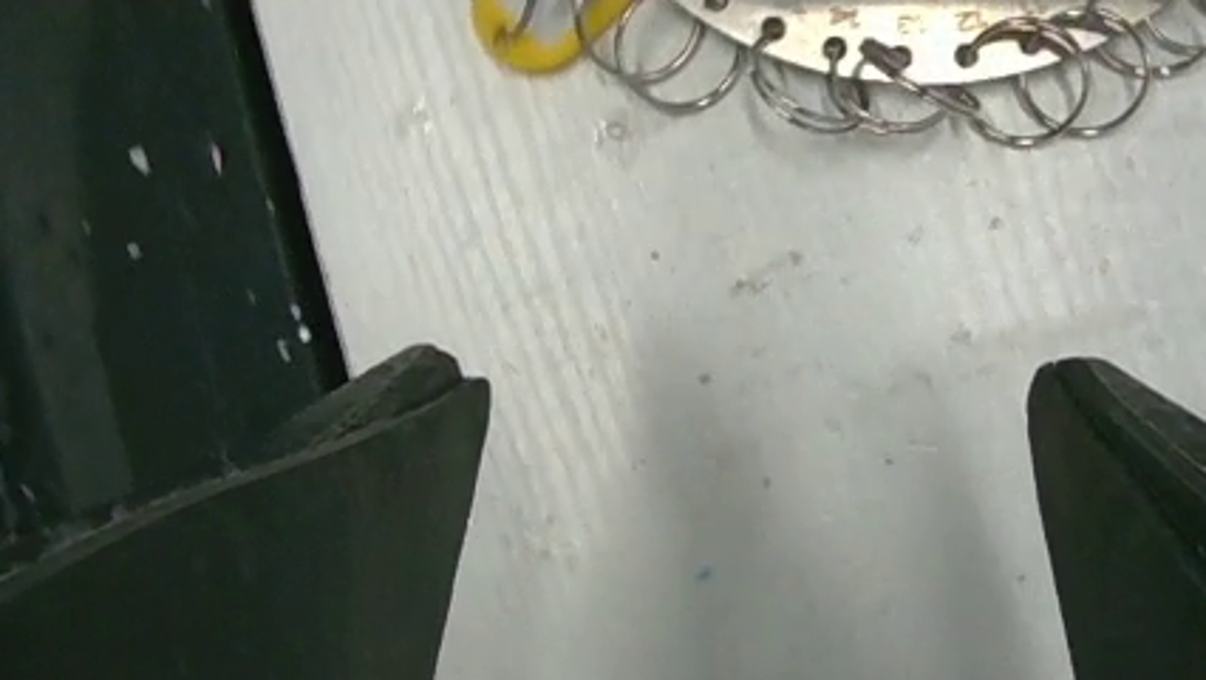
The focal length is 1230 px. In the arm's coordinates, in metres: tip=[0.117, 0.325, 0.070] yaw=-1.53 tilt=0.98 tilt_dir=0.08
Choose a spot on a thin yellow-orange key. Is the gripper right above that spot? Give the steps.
Thin yellow-orange key: pixel (530, 49)
Where the gripper would land: (778, 373)
Offset right in the image ~ -0.046 m
Offset up in the image ~ 0.059 m
Image right, in the arm's axes = (cos(yaw), sin(yaw)) = (cos(-1.53), sin(-1.53)) = (0.041, -0.999)
Image up, in the arm's axes = (-sin(yaw), cos(yaw)) = (0.999, 0.041)
Move = offset right * image right + offset up * image up = -0.046 * (0.041, -0.999) + 0.059 * (0.999, 0.041) = (0.057, 0.048) m
New position = tip + move = (0.117, 0.325) + (0.057, 0.048) = (0.174, 0.373) m
Length of the move = sqrt(0.057**2 + 0.048**2) = 0.075 m
Lined up (within 0.02 m)? 0.075 >= 0.02, so no
